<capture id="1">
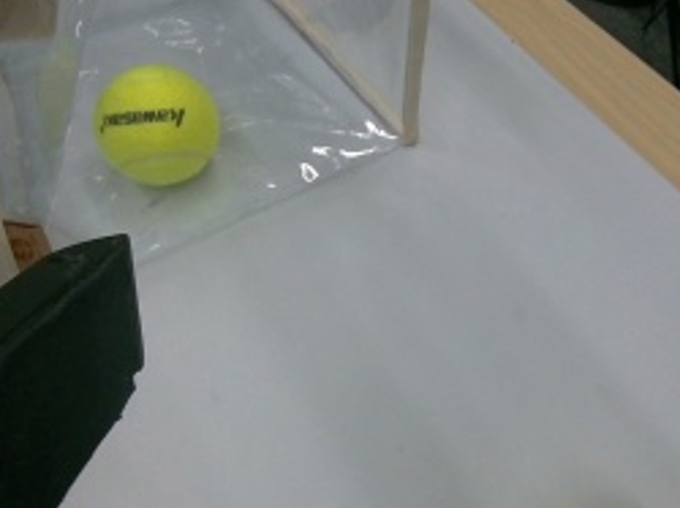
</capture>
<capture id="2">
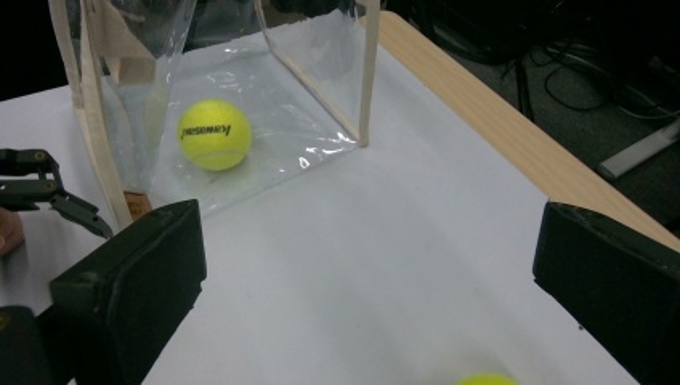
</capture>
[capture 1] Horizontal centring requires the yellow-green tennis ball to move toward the right.
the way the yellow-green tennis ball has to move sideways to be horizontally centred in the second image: right.
